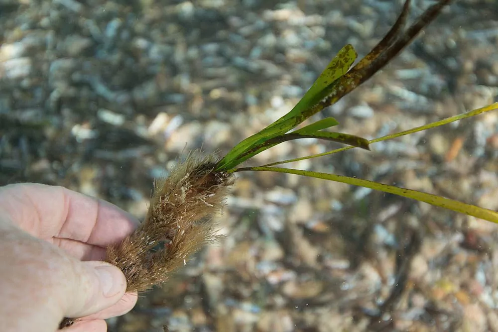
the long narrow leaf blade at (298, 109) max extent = 2.6 inches
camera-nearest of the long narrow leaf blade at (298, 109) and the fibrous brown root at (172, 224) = The long narrow leaf blade
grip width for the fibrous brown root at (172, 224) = 1.2 inches
